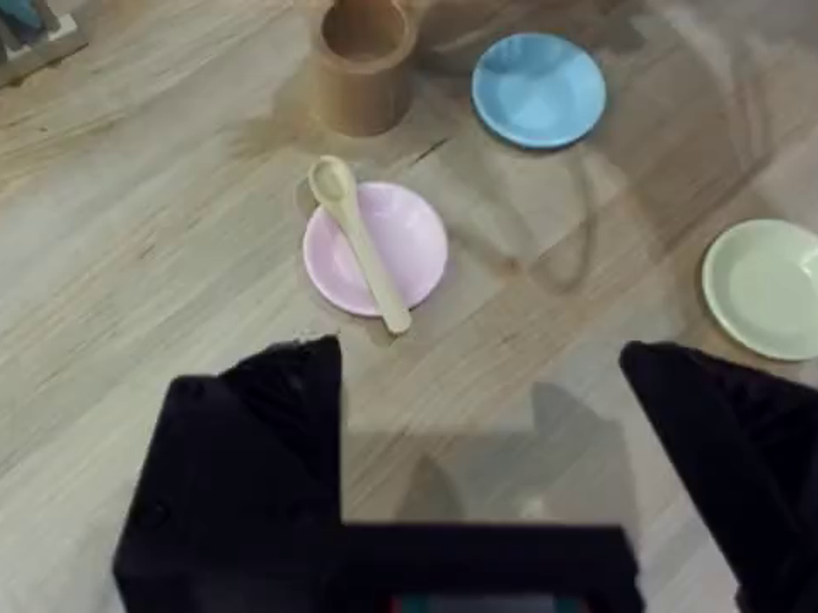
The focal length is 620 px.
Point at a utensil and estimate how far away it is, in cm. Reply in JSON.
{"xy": [363, 242], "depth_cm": 33.4}
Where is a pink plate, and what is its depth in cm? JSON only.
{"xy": [416, 261], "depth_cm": 34.2}
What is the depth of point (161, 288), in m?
0.347
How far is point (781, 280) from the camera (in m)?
0.338
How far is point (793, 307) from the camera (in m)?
0.333
